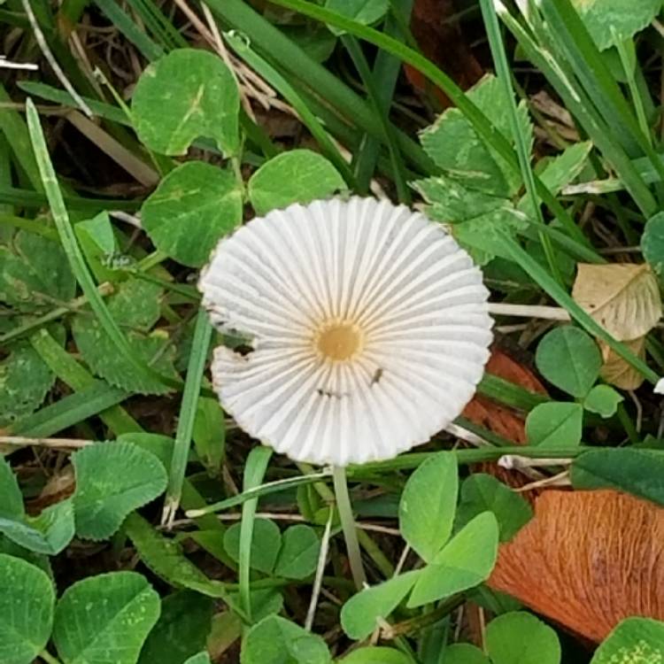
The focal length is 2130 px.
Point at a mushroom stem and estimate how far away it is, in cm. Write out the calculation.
Pixel: (348, 526)
Edge pixels: (336, 466), (360, 590)
Apparent span = sqrt((360 - 336)**2 + (590 - 466)**2) = 126 px
True span ~ 1.3 cm
Distance from the camera = focal length * true span / apparent span = 2130 * 1.3 / 126 = 22.0 cm
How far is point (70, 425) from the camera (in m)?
0.23
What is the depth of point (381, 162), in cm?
24.4
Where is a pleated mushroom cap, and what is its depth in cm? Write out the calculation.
Pixel: (347, 330)
Edge pixels: (204, 304), (485, 349)
Apparent span = sqrt((485 - 204)**2 + (349 - 304)**2) = 285 px
True span ~ 2.6 cm
Distance from the camera = focal length * true span / apparent span = 2130 * 2.6 / 285 = 19.4 cm
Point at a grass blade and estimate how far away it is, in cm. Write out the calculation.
Pixel: (76, 250)
Edge pixels: (28, 99), (169, 386)
Apparent span = sqrt((169 - 28)**2 + (386 - 99)**2) = 320 px
True span ~ 3.3 cm
Distance from the camera = focal length * true span / apparent span = 2130 * 3.3 / 320 = 22.0 cm
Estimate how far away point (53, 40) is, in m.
0.25
